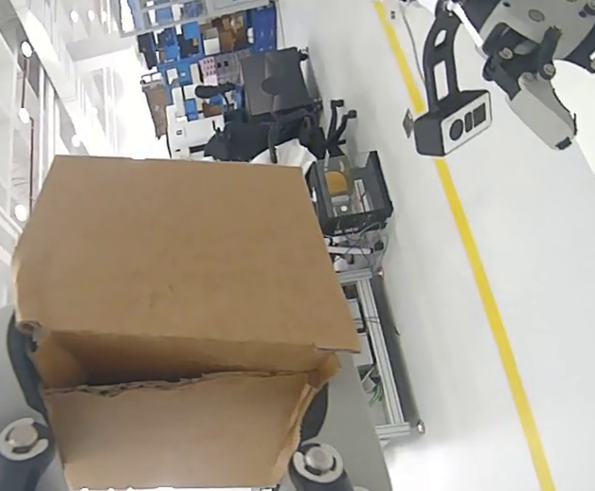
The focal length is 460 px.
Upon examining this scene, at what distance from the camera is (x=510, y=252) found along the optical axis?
2074mm

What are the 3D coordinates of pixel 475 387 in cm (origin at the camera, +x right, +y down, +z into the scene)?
(86.7, 69.4, 239.2)

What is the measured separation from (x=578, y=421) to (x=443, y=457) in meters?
1.251

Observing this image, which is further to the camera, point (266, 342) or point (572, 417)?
point (572, 417)

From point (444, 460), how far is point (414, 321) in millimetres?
854

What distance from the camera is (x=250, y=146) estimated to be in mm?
4171

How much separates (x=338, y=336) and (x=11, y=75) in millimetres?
9077

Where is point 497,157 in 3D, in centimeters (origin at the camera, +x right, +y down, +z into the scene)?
(76.3, -32.5, 211.4)

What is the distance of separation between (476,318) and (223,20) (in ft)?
19.209

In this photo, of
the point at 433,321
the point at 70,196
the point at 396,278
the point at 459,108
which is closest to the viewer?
the point at 70,196

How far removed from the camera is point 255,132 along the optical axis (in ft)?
13.842

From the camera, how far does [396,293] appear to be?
338.2 centimetres

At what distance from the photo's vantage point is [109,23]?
760.7 cm

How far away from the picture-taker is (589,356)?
165.4 cm

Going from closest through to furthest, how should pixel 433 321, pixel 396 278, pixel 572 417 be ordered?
pixel 572 417 < pixel 433 321 < pixel 396 278

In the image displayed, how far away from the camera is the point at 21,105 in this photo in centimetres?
741.2

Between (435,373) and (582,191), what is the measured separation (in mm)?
1476

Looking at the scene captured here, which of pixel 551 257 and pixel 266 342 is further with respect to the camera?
pixel 551 257

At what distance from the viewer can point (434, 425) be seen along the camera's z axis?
9.441 ft

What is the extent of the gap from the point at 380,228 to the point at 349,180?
0.405 meters

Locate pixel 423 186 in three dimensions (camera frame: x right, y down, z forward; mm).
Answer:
(660, -300, 2816)

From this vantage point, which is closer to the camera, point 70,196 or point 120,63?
point 70,196

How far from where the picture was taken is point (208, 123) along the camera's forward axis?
4.984 metres
